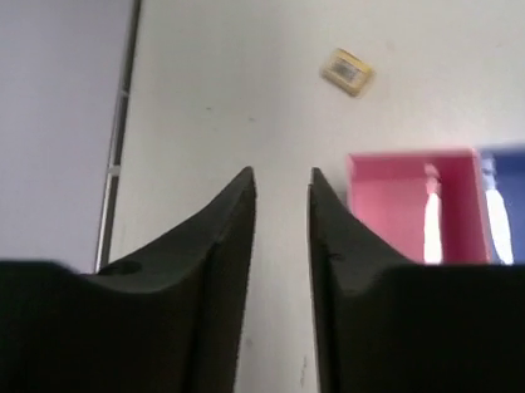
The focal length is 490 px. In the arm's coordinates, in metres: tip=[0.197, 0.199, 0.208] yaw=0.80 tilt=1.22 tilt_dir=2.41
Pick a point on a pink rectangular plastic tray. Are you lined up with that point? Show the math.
Pink rectangular plastic tray: at (386, 181)
Going straight down, the gripper lands at: (325, 244)
Offset right in the image ~ 0.044 m
Offset up in the image ~ 0.042 m
Image right, in the arm's axes = (cos(yaw), sin(yaw)) = (cos(0.80), sin(0.80)) = (0.697, 0.717)
Image up, in the arm's axes = (-sin(yaw), cos(yaw)) = (-0.717, 0.697)
Move = offset right * image right + offset up * image up = 0.044 * (0.697, 0.717) + 0.042 * (-0.717, 0.697) = (0.001, 0.061) m
Goal = tip + move = (0.197, 0.199) + (0.001, 0.061) = (0.198, 0.260) m
Distance to move = sqrt(0.001**2 + 0.061**2) = 0.061 m
Lined up (within 0.02 m)? 0.061 >= 0.02, so no
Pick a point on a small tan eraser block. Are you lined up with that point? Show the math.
Small tan eraser block: at (344, 70)
Going straight down, the gripper lands at: (325, 244)
Offset right in the image ~ 0.017 m
Offset up in the image ~ 0.125 m
Image right, in the arm's axes = (cos(yaw), sin(yaw)) = (cos(0.80), sin(0.80)) = (0.697, 0.717)
Image up, in the arm's axes = (-sin(yaw), cos(yaw)) = (-0.717, 0.697)
Move = offset right * image right + offset up * image up = 0.017 * (0.697, 0.717) + 0.125 * (-0.717, 0.697) = (-0.078, 0.099) m
Goal = tip + move = (0.197, 0.199) + (-0.078, 0.099) = (0.119, 0.298) m
Distance to move = sqrt((-0.078)**2 + 0.099**2) = 0.126 m
Lined up (within 0.02 m)? 0.126 >= 0.02, so no
